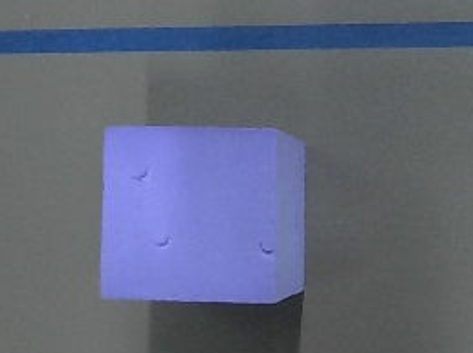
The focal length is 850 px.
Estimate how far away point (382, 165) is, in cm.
34.2
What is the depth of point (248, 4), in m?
0.35
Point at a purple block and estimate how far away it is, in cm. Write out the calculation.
Pixel: (204, 203)
Opposite edges: (201, 299), (205, 126)
Apparent size = sqrt((205 - 201)^2 + (299 - 126)^2) = 173 px
Real size ≈ 5.9 cm
Depth = focal length * real size / apparent size = 850 * 5.9 / 173 = 29.0 cm
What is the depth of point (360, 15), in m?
0.34
